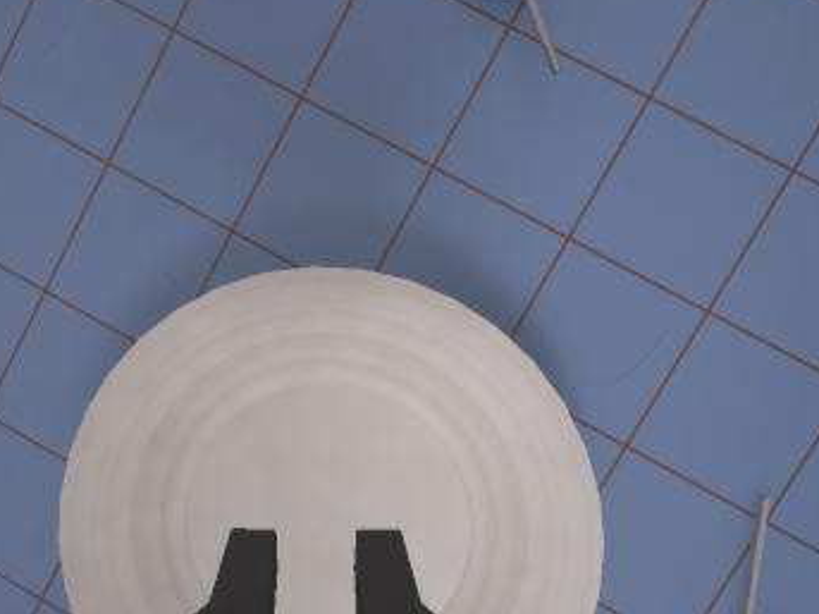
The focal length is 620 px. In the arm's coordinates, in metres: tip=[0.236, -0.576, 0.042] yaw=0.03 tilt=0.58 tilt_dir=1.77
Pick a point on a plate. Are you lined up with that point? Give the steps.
Plate: pixel (323, 459)
Where the gripper would land: (346, 468)
Gap right in the picture ≈ -0.008 m
Gap up in the picture ≈ 0.003 m
Picture right, in the arm's axes = (cos(yaw), sin(yaw)) = (cos(0.03), sin(0.03)) = (1.000, 0.030)
Picture up, in the arm's axes = (-sin(yaw), cos(yaw)) = (-0.030, 1.000)
Move = gap right × picture right + gap up × picture up = -0.008 × (1.000, 0.030) + 0.003 × (-0.030, 1.000) = (-0.008, 0.003) m
New position = tip + move = (0.236, -0.576) + (-0.008, 0.003) = (0.228, -0.573) m
Length of the move = √((-0.008)² + 0.003²) = 0.009 m
Lined up (within 0.02 m)? 0.009 < 0.02, so yes
